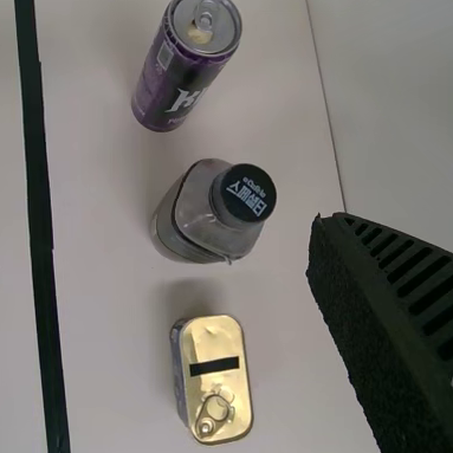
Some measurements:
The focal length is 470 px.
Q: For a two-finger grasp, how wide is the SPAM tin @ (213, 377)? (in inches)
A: roughly 2.4 inches
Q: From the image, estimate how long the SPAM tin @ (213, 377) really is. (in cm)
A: roughly 9.9 centimeters
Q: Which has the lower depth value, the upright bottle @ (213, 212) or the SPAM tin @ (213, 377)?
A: the upright bottle
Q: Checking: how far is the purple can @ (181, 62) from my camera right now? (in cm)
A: roughly 32.8 centimeters
